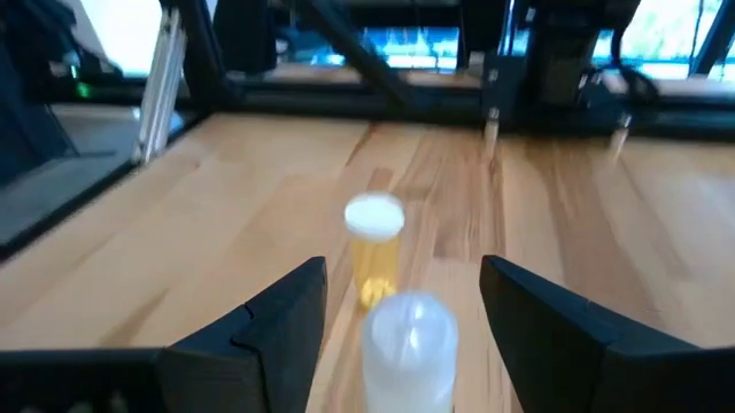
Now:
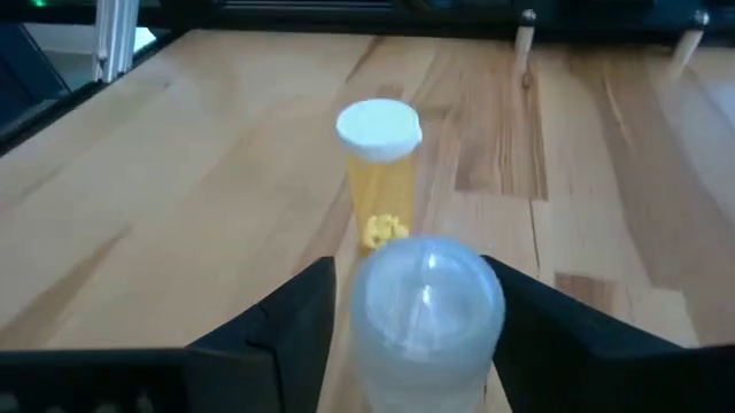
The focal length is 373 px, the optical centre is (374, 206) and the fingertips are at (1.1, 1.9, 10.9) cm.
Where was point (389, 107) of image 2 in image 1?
[381, 204]
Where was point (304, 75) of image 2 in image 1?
[311, 157]
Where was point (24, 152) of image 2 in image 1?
[78, 224]
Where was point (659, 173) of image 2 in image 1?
[593, 246]
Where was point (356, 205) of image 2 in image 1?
[355, 271]
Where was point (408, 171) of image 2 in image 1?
[393, 248]
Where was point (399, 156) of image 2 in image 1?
[386, 238]
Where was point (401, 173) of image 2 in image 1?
[388, 250]
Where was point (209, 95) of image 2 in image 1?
[232, 173]
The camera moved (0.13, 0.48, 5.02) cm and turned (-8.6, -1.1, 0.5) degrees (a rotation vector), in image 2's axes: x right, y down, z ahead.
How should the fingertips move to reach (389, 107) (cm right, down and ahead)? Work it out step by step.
Same point in image 1: (381, 204)
Lens distortion: small
With the camera's turn undone = (381, 204) rotated by (8.6, 1.1, -0.5) degrees = (388, 147)
Shift in y = 147 - 107 = 40 px
Pixels from centre = 147 - 206 = -59 px
Depth = (focal length * move down - pixels from centre * move ahead) / shift = (373 * 0.48 - (-59) * 5.02) / 40 = (179.04 - (-296.18)) / 40 = 475.22 / 40 = 11.9 cm
Right of the camera = (x - centre x) * depth / focal length = (389 - 374) * 11.9 / 373 = 0.5 cm
Down from the camera = (y - centre y) * depth / focal length = (107 - 206) * 11.9 / 373 = -3.2 cm
Offset = (right, down, depth) - fingertips = (0.5, -3.2, 11.9) - (1.1, 1.9, 10.9) = (-0.6, -5.1, 1.0) cm
Would the fingertips close on that exact spot? no
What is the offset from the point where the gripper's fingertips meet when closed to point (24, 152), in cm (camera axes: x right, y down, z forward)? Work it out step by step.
Same point in image 1: (78, 224)
Lens distortion: small
With the camera's turn undone = (78, 224) rotated by (8.6, 1.1, -0.5) degrees = (88, 171)
Shift in x = 88 - 24 = 64 px
Pixels from centre = 88 - 374 = -286 px
Depth = (focal length * move right - pixels from centre * move ahead) / shift = (373 * 0.13 - (-286) * 5.02) / 64 = (48.49 - (-1435.72)) / 64 = 1484.21 / 64 = 23.2 cm
Right of the camera ~ -22.1 cm
Down from the camera ~ -3.4 cm
Offset = (right, down, depth) - fingertips = (-22.1, -3.4, 23.2) - (1.1, 1.9, 10.9) = (-23.2, -5.3, 12.3) cm
Would the fingertips close on that exact spot? no
